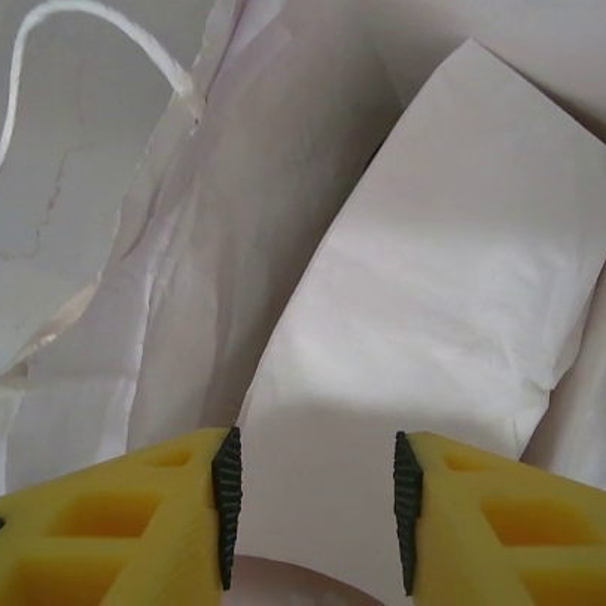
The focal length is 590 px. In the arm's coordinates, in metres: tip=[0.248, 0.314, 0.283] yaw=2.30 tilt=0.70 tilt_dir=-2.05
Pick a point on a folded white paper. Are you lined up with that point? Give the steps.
Folded white paper: pixel (462, 294)
Where the gripper would land if lowered straight down: (415, 401)
Offset right in the picture ≈ 0.017 m
Offset up in the picture ≈ 0.038 m
Picture right, in the arm's axes = (cos(yaw), sin(yaw)) = (cos(2.30), sin(2.30)) = (-0.666, 0.746)
Picture up, in the arm's axes = (-sin(yaw), cos(yaw)) = (-0.746, -0.666)
Move = offset right * picture right + offset up * picture up = 0.017 * (-0.666, 0.746) + 0.038 * (-0.746, -0.666) = (-0.040, -0.013) m
Target = tip + move = (0.248, 0.314) + (-0.040, -0.013) = (0.208, 0.301) m
Length of the move = sqrt((-0.040)^2 + (-0.013)^2) = 0.042 m
Lined up (within 0.02 m)? 0.042 >= 0.02, so no
